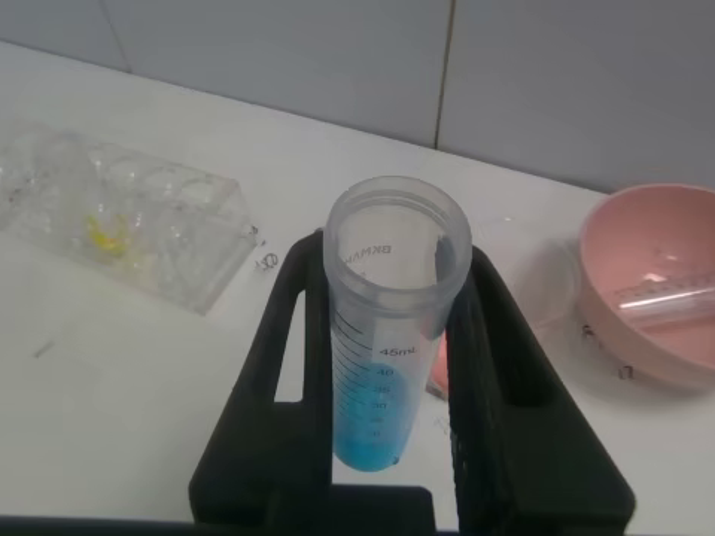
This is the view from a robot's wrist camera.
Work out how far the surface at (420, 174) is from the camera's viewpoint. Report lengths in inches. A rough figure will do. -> Approximately 19 inches.
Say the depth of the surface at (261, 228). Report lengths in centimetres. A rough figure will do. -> Approximately 44 centimetres.
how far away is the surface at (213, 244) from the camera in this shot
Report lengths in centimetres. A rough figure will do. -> Approximately 40 centimetres.
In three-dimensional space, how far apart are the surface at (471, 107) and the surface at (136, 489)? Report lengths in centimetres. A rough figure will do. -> Approximately 40 centimetres.
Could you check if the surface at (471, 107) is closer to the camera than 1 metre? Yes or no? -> Yes.
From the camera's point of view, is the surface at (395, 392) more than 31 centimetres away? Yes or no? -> No.
